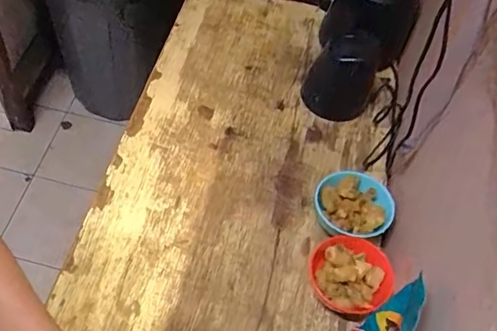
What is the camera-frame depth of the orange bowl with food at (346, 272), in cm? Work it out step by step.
Opposite edges: (308, 277), (394, 277)
True span across the line of sight ≈ 12.0 cm
Span in the image = 394 − 308 = 86 px
Focal length ≈ 490 px
Depth = focal length × true span / span in the image = 490 × 12.0 / 86 = 68.4 cm
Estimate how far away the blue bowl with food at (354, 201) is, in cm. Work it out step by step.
Opposite edges: (313, 204), (395, 204)
True span across the line of sight ≈ 12.3 cm
Span in the image = 395 − 313 = 82 px
Depth = focal length × true span / span in the image = 490 × 12.3 / 82 = 73.5 cm
